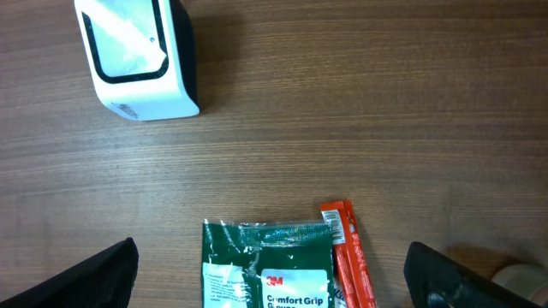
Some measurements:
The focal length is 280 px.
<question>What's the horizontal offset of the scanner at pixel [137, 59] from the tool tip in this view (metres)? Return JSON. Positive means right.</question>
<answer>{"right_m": -0.122}</answer>
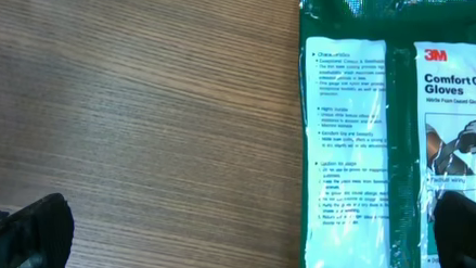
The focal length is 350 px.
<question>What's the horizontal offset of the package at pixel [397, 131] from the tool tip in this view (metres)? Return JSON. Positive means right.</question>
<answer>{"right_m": 0.089}</answer>
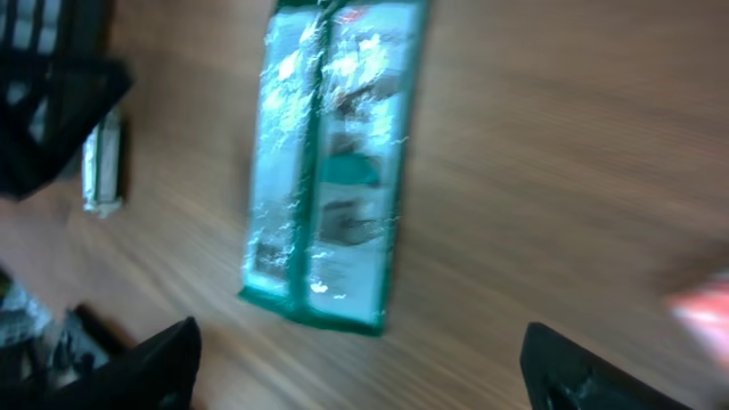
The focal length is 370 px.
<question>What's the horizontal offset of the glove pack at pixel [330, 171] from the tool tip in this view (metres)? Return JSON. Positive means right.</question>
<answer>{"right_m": -0.025}</answer>
